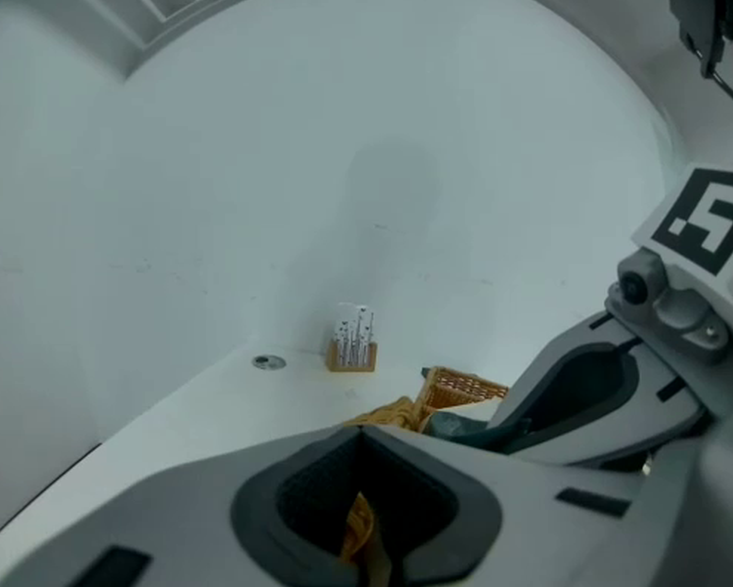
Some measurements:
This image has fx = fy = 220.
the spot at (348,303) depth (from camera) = 47.3 centimetres
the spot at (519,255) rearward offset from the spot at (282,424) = 27.3 centimetres
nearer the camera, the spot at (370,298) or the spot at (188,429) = the spot at (188,429)
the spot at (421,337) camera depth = 50.7 centimetres
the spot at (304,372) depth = 38.9 centimetres
